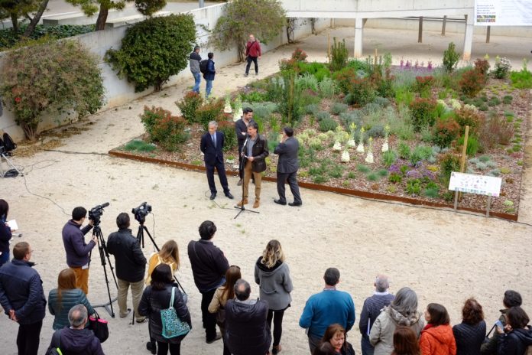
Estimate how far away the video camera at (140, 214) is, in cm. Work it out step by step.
Edge pixels: (134, 217), (151, 207)
Actual size ≈ 24.6 cm
Apparent size = √((151 - 134)² + (217 - 207)²) = 20 px
Focal length ≈ 600 px
Distance from the camera = focal length × actual size / apparent size = 600 × 24.6 / 20 = 738.0 cm
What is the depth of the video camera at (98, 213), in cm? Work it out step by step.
Edge pixels: (106, 202), (94, 225)
Actual size ≈ 31.2 cm
Apparent size = √((106 - 94)² + (225 - 202)²) = 26 px
Distance from the camera = focal length × actual size / apparent size = 600 × 31.2 / 26 = 720.0 cm
